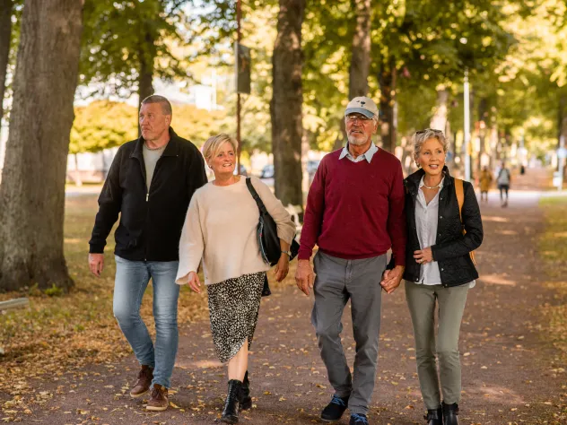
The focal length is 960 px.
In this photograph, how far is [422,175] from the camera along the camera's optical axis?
5.91 meters

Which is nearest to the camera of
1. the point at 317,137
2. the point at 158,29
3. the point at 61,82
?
the point at 61,82

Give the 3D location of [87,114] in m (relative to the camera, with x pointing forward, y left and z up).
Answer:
(62.94, 12.90, 6.47)

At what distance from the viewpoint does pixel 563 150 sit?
171ft

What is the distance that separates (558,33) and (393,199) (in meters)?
16.9

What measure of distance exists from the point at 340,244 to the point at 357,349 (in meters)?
0.71

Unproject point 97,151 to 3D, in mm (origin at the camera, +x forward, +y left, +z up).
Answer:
(66062, 12863, 4246)

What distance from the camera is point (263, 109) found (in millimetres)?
56094

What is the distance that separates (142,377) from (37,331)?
10.4 feet

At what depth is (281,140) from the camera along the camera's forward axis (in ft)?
65.5

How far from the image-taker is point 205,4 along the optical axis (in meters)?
22.8

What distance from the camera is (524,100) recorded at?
2382 inches

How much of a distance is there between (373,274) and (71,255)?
44.1 ft

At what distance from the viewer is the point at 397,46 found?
1045 inches

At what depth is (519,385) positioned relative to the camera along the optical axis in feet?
24.9

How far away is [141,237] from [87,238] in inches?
690

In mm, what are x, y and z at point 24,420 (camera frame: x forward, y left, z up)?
(6047, 1637, -1319)

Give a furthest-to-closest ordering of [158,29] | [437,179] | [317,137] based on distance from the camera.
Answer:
1. [317,137]
2. [158,29]
3. [437,179]

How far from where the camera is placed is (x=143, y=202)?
20.8ft

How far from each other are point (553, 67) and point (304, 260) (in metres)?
20.2

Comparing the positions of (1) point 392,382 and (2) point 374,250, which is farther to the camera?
(1) point 392,382

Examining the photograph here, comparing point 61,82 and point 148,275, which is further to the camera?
point 61,82
